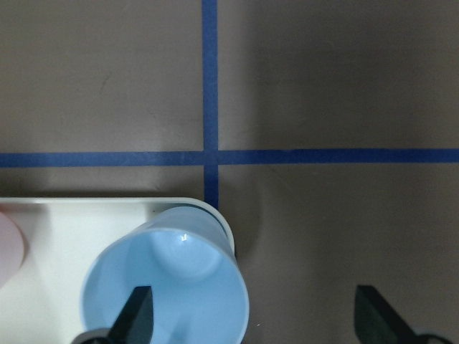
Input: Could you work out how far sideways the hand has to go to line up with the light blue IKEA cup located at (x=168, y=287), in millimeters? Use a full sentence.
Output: Taken left-right from the claw, the light blue IKEA cup located at (x=168, y=287) is located 55 mm to the left.
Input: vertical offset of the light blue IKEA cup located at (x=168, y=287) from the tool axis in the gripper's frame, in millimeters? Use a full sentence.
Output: For the arm to point straight at the light blue IKEA cup located at (x=168, y=287), its up/down shift in the gripper frame is 26 mm down.
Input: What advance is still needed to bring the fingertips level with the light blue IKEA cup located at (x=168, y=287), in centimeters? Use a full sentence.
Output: Counting only the direction the gripper points, the light blue IKEA cup located at (x=168, y=287) is ahead of the jaw tips by 6.1 cm.
